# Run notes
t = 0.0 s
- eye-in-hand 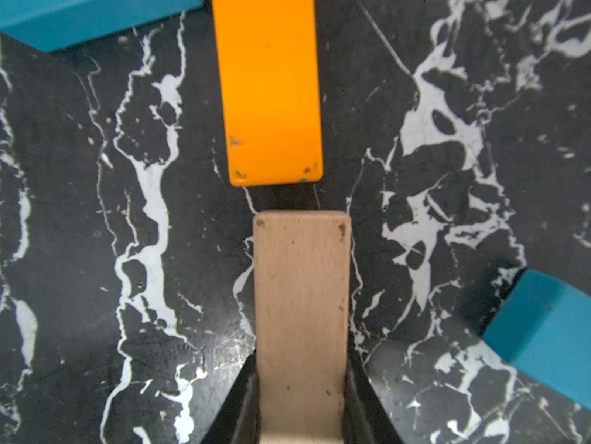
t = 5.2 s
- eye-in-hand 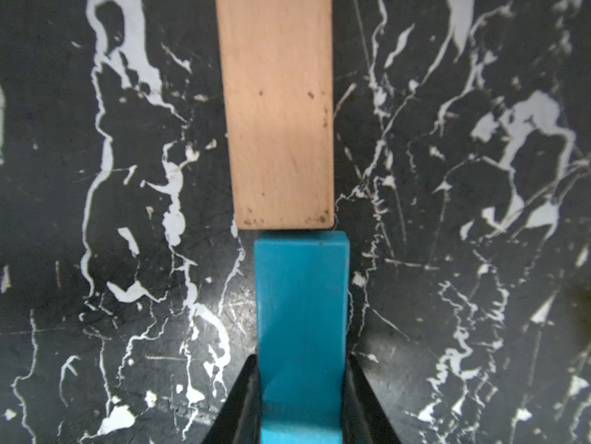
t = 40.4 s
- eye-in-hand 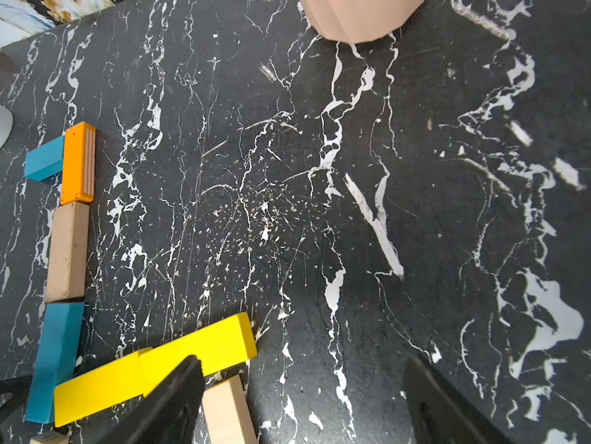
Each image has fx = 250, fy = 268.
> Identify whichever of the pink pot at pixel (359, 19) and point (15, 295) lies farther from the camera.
point (15, 295)
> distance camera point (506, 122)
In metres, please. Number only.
0.168
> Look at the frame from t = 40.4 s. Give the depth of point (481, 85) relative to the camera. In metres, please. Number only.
0.179
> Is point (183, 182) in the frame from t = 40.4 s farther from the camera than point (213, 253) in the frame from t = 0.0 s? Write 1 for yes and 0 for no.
1
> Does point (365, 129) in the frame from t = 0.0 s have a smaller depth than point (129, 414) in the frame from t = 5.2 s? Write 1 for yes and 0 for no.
1
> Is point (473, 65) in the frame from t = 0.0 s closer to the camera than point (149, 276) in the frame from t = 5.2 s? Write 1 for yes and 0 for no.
1
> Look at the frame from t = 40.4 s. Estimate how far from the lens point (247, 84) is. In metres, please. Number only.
0.248
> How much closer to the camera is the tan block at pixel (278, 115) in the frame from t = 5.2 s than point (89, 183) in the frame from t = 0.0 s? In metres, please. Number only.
0.025
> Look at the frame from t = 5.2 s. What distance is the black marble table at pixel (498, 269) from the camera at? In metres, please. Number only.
0.084
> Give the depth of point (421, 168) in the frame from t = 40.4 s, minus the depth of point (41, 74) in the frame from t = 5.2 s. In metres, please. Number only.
0.090
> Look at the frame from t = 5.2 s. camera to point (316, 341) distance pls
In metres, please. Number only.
0.075
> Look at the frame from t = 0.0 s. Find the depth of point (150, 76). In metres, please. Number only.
0.086
